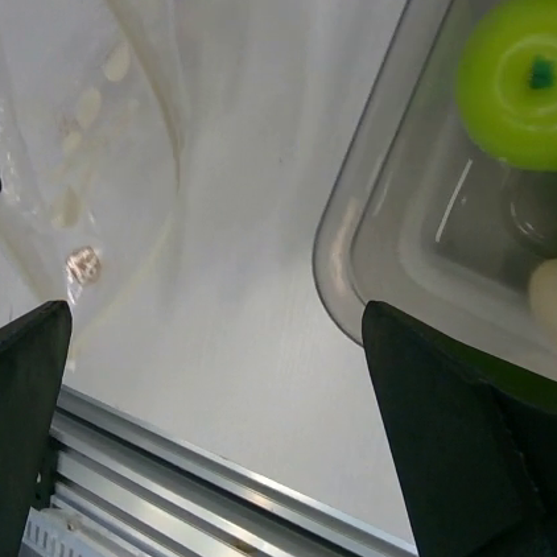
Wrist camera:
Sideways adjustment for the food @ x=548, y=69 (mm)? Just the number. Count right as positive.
126

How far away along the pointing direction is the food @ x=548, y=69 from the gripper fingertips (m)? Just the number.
0.094

